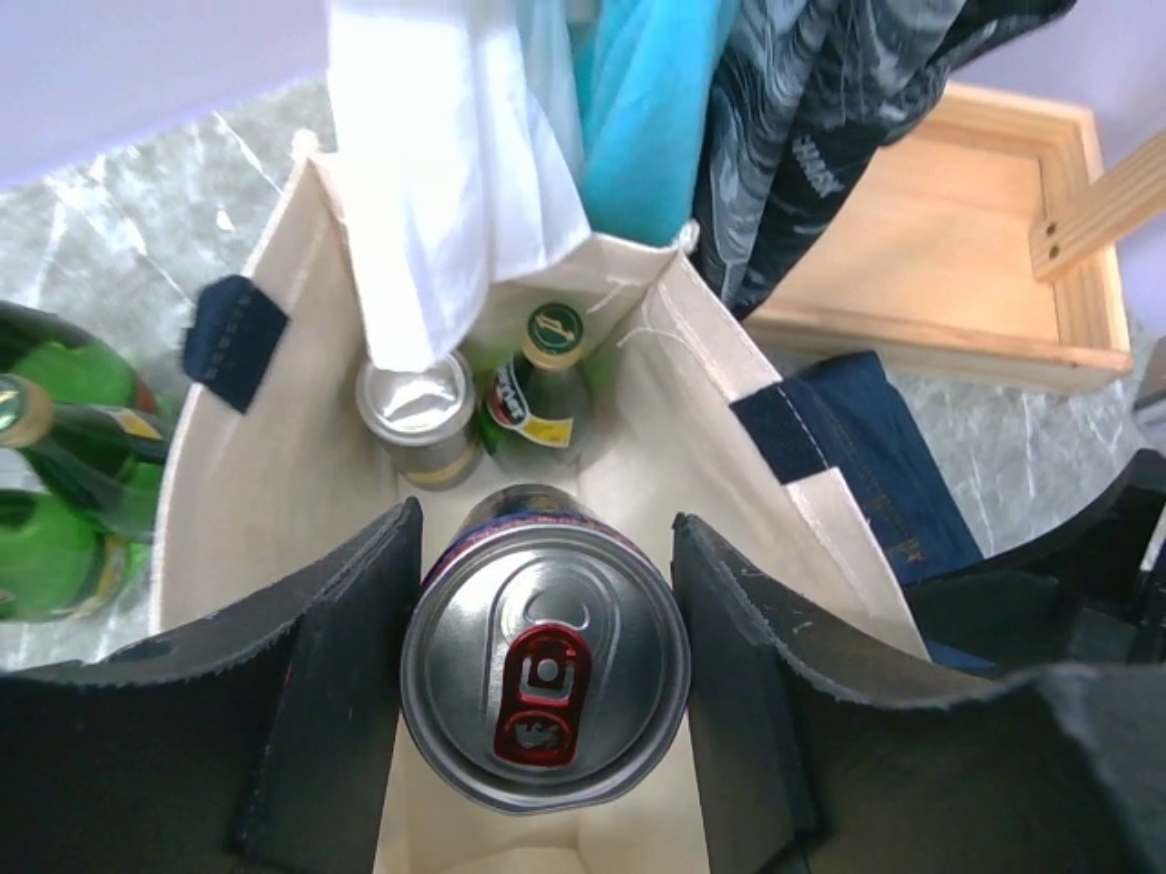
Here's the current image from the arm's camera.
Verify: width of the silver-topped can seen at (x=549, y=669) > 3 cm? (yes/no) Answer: yes
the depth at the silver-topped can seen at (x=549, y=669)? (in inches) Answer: 4.8 in
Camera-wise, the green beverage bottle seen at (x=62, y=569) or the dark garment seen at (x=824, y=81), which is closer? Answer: the dark garment
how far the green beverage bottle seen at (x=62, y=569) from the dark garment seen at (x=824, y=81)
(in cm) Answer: 40.9 cm
